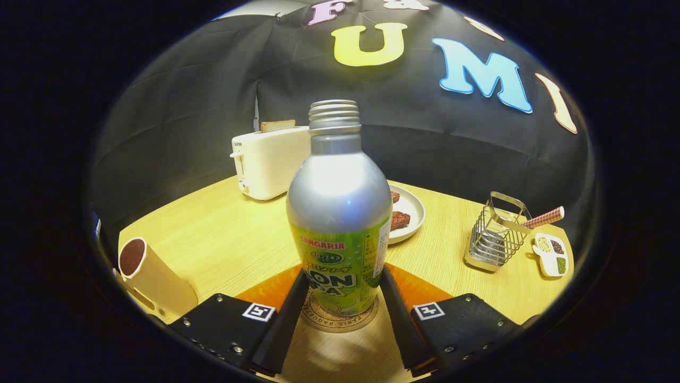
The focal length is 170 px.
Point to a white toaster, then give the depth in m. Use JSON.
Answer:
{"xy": [268, 162], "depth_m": 0.362}

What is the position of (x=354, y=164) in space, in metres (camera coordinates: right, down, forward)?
(0.005, -0.019, 0.084)

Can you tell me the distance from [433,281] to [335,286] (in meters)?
0.15

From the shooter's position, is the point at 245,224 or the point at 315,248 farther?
the point at 245,224

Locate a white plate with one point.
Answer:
(411, 213)

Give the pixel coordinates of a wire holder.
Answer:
(494, 234)

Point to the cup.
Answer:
(151,276)

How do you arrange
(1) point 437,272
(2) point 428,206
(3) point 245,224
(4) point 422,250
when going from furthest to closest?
(2) point 428,206 > (3) point 245,224 > (4) point 422,250 > (1) point 437,272

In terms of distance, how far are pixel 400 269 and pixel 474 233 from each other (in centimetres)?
17.6

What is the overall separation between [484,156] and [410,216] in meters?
0.33

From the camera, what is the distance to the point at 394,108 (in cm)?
45.3

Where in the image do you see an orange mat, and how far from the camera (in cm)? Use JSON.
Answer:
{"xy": [419, 290], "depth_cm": 9.2}

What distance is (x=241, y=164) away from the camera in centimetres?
35.9

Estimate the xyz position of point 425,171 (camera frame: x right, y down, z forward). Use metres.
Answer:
(0.243, -0.093, 0.482)

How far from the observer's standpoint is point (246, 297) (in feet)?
0.26

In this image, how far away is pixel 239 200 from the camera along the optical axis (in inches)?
15.32

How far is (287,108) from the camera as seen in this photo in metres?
0.70

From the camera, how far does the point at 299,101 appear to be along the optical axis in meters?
0.65

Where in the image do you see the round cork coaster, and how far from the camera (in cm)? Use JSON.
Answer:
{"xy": [340, 322], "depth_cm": 13.1}

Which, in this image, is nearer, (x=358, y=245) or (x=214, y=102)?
(x=358, y=245)

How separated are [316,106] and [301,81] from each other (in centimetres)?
76.7

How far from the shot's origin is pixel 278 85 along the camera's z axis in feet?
2.20

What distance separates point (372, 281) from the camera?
0.373 ft
